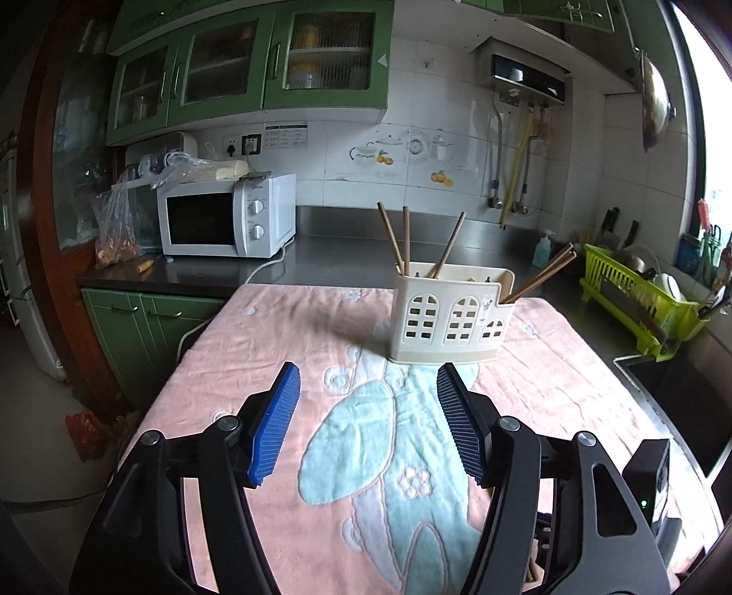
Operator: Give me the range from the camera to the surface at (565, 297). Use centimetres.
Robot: Its depth is about 76.1 cm.
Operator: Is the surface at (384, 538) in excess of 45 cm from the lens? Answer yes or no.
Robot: No.
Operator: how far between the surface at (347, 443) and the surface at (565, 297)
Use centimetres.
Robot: Somewhere around 83.2 cm.
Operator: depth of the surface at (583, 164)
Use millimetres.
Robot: Roughly 850 mm from the viewpoint.
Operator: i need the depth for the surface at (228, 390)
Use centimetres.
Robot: 33.6 cm, roughly.
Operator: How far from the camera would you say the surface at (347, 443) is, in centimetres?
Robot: Roughly 28.8 cm from the viewpoint.
